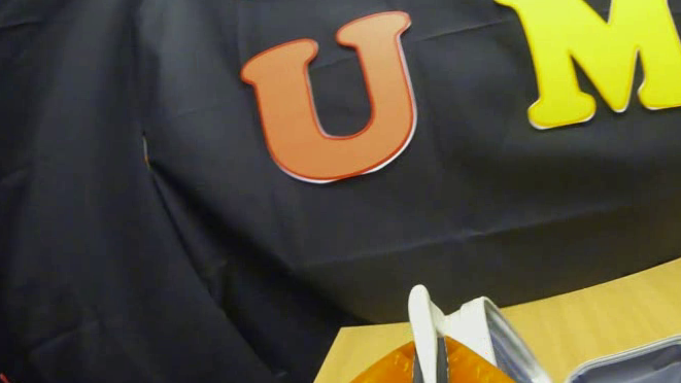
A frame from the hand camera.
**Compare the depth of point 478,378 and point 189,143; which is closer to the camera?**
Point 478,378

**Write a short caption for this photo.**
Colorful letters on black cloth

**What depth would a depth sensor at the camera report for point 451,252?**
About 49.7 cm

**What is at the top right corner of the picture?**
It is a yellow cutout of the letter M.

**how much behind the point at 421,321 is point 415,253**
About 38.8 cm

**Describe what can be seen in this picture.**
Large colorful letter cutouts hang on a black cloth behind a wooden surface, with a white and orange gripper-like object in the foreground.

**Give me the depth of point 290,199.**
About 56.1 cm

